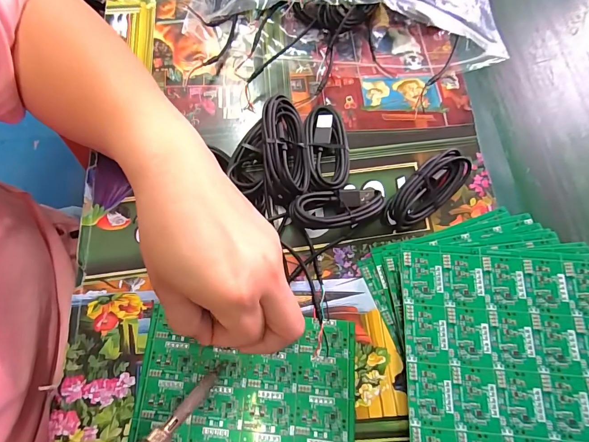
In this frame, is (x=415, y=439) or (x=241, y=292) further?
(x=415, y=439)

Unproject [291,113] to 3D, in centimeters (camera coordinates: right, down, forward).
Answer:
(-0.3, -8.1, 26.5)

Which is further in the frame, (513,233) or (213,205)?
(513,233)

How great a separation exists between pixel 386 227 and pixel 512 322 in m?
0.097

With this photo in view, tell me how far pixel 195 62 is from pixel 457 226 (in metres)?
0.266

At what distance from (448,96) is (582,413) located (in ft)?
0.783

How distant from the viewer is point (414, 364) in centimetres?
21.5

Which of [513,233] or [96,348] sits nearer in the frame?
[96,348]

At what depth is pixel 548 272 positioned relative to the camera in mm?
235

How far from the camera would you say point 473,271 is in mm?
233

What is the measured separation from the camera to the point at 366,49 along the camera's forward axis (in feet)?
1.074

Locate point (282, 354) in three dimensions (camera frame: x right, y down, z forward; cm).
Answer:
(-0.9, 9.2, 24.1)

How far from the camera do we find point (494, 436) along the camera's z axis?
204 millimetres

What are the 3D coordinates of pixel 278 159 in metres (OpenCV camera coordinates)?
(-0.013, -0.044, 0.251)

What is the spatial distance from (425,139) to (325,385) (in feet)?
0.685

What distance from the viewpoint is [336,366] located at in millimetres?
240

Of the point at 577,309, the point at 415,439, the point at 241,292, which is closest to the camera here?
the point at 241,292

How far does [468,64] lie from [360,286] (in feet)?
0.705

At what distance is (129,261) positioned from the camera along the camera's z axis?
25.3cm

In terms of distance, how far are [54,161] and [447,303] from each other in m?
1.371

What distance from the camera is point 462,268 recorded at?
0.767 feet

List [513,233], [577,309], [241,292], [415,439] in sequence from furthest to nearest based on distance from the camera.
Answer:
[513,233]
[577,309]
[415,439]
[241,292]

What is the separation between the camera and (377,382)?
24.1 cm
